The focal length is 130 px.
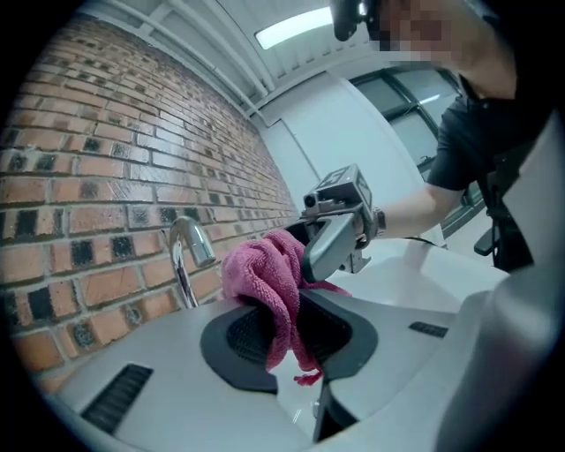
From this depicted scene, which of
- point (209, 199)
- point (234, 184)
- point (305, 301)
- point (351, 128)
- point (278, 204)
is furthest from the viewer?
point (351, 128)

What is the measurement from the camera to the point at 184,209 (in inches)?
12.43

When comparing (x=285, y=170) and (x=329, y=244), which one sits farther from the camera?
(x=285, y=170)

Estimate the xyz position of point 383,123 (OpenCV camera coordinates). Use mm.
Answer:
(1144, -1164, 1078)

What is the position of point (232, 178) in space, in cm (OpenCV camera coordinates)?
(-24.2, -22.1, 59.3)

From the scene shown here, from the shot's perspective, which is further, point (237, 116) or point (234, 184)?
point (237, 116)

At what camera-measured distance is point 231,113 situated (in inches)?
37.99

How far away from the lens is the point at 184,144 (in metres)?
0.38

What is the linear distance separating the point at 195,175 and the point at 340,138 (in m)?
1.54

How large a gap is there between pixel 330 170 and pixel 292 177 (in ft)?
1.45

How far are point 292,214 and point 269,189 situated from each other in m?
0.37

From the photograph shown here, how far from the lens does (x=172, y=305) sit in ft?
0.64

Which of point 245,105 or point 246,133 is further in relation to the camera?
point 245,105

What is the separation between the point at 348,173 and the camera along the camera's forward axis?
163 millimetres

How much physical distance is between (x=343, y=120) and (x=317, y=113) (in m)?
0.34

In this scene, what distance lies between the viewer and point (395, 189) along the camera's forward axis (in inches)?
44.62

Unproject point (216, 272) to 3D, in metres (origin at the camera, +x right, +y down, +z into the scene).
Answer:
(-0.181, 0.130, 0.330)

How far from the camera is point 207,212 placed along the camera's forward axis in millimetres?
385

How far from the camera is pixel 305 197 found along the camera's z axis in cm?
19.7

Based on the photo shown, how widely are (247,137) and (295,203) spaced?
86.1cm

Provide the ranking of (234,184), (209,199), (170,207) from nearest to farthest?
(170,207) → (209,199) → (234,184)

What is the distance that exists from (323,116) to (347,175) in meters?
1.76

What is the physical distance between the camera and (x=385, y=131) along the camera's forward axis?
3.579 feet
